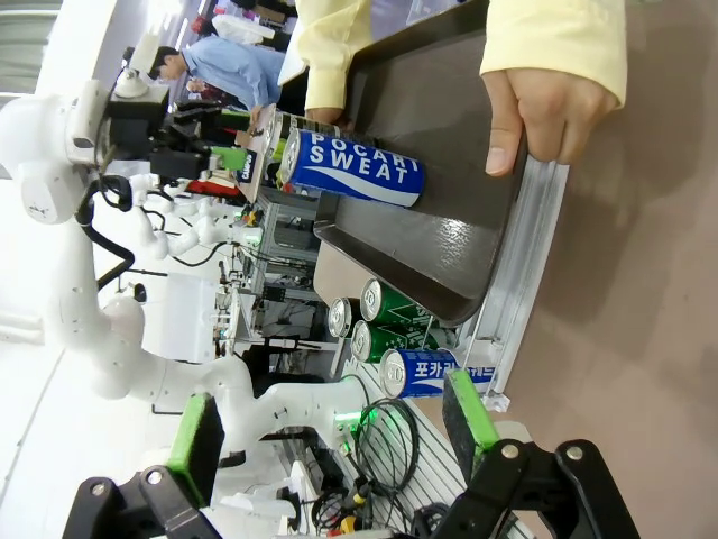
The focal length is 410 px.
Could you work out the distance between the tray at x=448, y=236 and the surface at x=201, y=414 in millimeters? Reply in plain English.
The 3D distance between the tray at x=448, y=236 and the surface at x=201, y=414 comes to 303 mm.
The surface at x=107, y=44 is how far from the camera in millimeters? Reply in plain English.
The distance from the camera to the surface at x=107, y=44 is 3257 mm.
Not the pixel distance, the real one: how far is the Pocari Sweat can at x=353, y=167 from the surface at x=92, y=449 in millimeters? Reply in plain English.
The distance separating the Pocari Sweat can at x=353, y=167 and the surface at x=92, y=449 is roughly 3450 mm.
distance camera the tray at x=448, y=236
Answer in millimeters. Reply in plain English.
The distance between the lens and the tray at x=448, y=236 is 382 mm.
